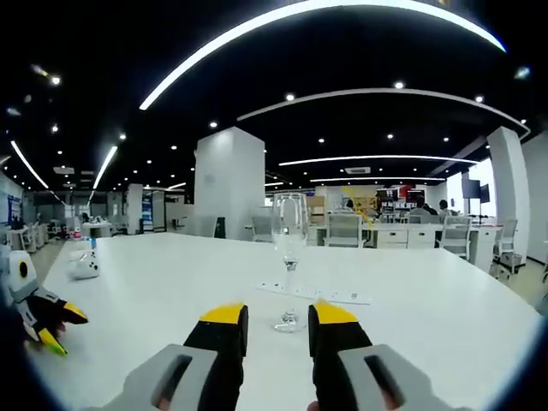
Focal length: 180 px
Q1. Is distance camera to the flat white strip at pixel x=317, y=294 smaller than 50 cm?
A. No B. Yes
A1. B

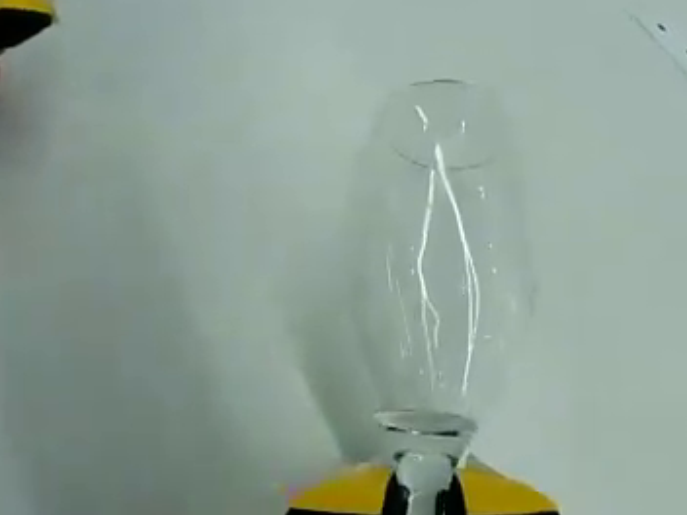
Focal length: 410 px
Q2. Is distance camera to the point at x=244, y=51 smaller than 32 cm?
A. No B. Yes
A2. B

